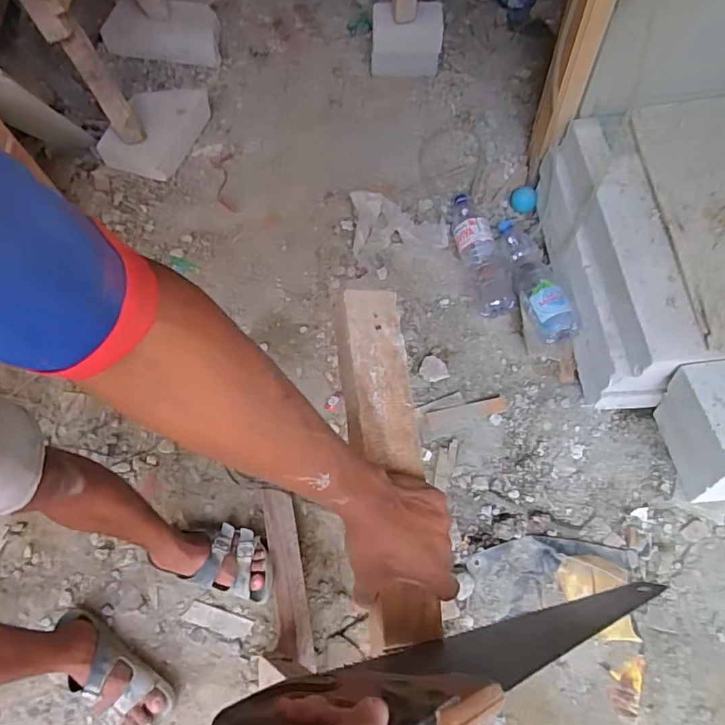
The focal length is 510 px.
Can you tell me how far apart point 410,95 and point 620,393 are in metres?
1.08

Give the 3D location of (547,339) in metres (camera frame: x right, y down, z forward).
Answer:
(0.405, -0.050, 1.108)

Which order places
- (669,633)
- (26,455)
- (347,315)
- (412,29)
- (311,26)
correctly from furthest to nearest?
(311,26) → (412,29) → (669,633) → (26,455) → (347,315)

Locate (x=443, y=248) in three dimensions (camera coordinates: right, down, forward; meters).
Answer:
(0.205, -0.287, 1.287)

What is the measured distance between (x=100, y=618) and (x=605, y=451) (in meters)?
1.04

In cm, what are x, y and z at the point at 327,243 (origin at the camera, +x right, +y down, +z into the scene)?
(-8.9, -30.6, 132.2)

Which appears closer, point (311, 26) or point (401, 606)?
point (401, 606)

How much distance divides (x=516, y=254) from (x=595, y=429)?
427mm

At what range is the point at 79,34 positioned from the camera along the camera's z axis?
1.20m

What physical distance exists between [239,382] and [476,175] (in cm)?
126.5

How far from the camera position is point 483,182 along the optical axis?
136.1cm

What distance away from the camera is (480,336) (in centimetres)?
120.0

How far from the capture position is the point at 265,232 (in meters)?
1.37

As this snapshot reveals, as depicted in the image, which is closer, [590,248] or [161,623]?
[161,623]

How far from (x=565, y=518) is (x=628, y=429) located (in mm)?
239

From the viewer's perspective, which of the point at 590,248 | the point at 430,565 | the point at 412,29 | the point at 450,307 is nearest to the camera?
the point at 430,565

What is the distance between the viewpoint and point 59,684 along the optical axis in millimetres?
914

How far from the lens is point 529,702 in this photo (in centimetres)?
86.7

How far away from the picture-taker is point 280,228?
1364mm

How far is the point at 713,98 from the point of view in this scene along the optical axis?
105.8cm

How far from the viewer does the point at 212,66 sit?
1.67 metres

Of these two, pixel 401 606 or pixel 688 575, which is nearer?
pixel 401 606

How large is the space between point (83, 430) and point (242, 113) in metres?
1.05
